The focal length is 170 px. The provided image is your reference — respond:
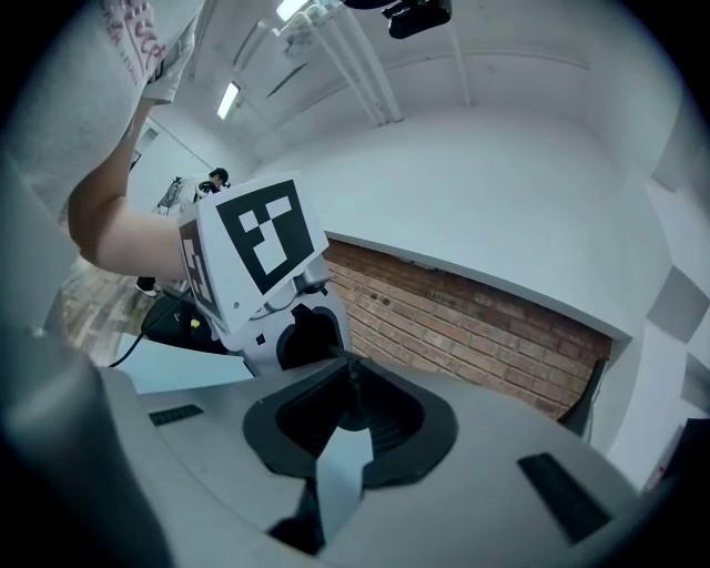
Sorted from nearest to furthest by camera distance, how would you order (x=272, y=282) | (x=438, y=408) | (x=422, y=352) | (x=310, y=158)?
(x=438, y=408) < (x=272, y=282) < (x=422, y=352) < (x=310, y=158)

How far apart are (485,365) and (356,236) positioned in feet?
2.675

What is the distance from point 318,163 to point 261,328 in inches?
72.33

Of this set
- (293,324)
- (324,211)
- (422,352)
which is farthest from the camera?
(324,211)

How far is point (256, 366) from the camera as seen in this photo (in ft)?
0.349

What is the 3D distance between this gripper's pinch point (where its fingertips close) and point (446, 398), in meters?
0.067

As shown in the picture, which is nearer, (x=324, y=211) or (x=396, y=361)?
(x=396, y=361)

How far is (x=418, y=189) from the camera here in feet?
2.565

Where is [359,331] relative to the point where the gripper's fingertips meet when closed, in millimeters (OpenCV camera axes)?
(27, 199, 693)

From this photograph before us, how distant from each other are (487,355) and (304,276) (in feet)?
2.389

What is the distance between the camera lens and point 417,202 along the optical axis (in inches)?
29.71

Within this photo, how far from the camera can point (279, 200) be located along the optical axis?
87mm

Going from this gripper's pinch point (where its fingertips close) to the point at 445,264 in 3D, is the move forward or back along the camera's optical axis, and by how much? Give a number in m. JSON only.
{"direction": "forward", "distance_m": 0.516}

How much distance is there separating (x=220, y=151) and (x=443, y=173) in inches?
177.37

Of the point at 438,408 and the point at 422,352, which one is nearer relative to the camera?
the point at 438,408

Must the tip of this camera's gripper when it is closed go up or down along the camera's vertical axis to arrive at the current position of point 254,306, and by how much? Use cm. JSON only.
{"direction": "up", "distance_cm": 3.8}

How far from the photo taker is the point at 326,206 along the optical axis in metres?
1.106

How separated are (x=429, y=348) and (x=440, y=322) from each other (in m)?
0.119

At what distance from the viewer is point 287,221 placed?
0.094 meters

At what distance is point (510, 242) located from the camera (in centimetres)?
49.3

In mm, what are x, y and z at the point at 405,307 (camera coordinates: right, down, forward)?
(225, 129, 742)

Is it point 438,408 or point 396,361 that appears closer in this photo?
point 438,408

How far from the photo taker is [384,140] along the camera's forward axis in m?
1.111

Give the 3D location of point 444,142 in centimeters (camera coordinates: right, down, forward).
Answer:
(56.2, -87.3, 82.0)

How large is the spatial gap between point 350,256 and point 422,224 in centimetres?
46.8

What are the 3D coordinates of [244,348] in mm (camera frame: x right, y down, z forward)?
(-78, 49, 101)

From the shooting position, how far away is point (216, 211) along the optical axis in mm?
60
